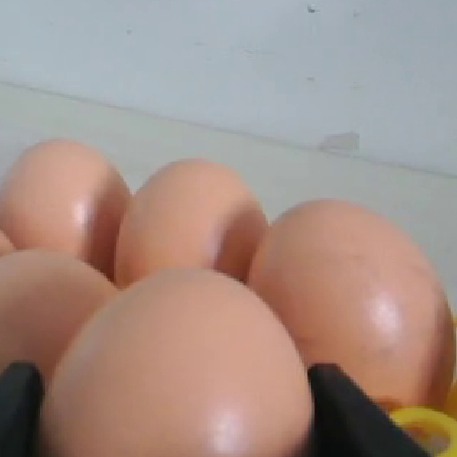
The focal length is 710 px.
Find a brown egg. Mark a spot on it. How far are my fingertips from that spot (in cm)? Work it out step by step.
Where the fingertips would meet: at (176, 415), depth ≈ 12.0 cm
Brown egg: at (174, 428), depth ≈ 9.0 cm
Ahead = object depth − fingertip depth = 9.0 − 12.0 = -3.0 cm
Right of the fingertips ≈ 0.0 cm
Down from the fingertips ≈ -0.6 cm
Straight-line distance = √(ahead² + right² + down²) = √((-3.0)² + 0.0² + (-0.6)²) = 3.1 cm
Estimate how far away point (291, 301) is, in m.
0.158
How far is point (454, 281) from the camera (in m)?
0.240
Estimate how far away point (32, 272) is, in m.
0.164
